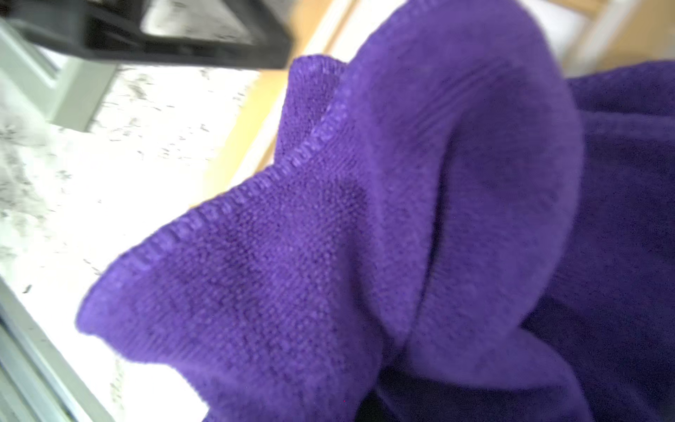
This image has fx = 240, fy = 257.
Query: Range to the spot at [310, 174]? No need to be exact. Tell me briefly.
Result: The spot at [310, 174] sits 3 inches from the camera.
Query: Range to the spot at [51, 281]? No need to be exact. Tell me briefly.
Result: The spot at [51, 281] sits 7 inches from the camera.
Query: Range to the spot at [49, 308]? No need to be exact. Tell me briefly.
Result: The spot at [49, 308] sits 7 inches from the camera.
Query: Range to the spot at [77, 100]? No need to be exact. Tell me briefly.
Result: The spot at [77, 100] sits 7 inches from the camera.
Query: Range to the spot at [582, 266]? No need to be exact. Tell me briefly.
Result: The spot at [582, 266] sits 3 inches from the camera.
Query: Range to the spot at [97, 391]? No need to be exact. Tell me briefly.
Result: The spot at [97, 391] sits 7 inches from the camera.
